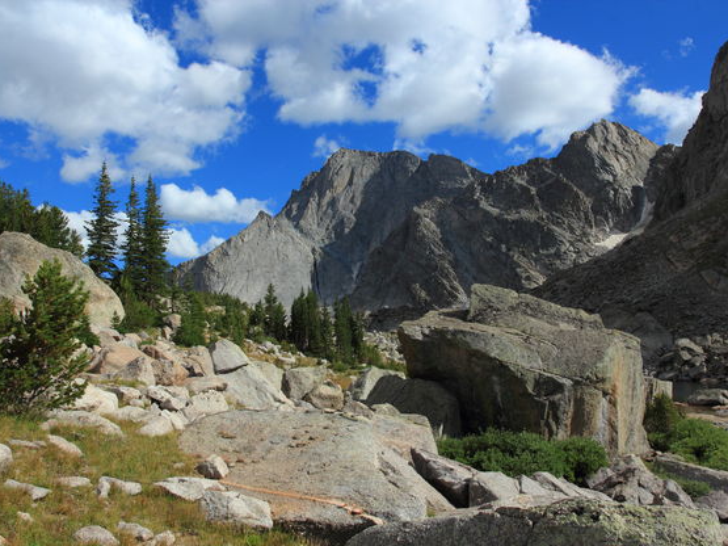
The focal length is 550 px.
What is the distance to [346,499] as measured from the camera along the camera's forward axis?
373 inches

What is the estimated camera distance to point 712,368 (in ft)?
246

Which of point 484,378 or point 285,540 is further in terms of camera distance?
point 484,378

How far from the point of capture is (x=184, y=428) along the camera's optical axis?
538 inches

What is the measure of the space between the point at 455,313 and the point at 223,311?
44.8 metres

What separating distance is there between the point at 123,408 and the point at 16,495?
19.1 ft

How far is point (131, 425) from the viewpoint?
42.3 ft

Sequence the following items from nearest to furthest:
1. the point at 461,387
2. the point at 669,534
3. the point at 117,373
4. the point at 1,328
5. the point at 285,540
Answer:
the point at 669,534 < the point at 285,540 < the point at 1,328 < the point at 117,373 < the point at 461,387

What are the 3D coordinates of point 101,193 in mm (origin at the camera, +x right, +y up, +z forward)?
(-23019, 6949, 48636)

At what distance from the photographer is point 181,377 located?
1955 centimetres

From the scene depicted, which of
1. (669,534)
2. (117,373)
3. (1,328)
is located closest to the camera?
(669,534)

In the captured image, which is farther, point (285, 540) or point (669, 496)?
point (669, 496)

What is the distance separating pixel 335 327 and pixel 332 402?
44251 millimetres

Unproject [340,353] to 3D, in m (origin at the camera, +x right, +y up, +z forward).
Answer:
(-2.59, -8.88, 60.93)

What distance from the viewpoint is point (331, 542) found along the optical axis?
28.1ft

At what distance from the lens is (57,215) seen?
157 ft

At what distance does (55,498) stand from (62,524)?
863mm

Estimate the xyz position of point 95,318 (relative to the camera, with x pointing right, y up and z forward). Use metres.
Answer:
(-15.23, -2.57, 31.39)

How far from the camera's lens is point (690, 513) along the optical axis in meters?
4.94

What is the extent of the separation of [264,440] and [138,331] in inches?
901

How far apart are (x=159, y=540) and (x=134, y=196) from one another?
4686 centimetres

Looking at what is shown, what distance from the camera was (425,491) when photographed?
10.8m

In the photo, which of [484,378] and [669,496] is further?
[484,378]
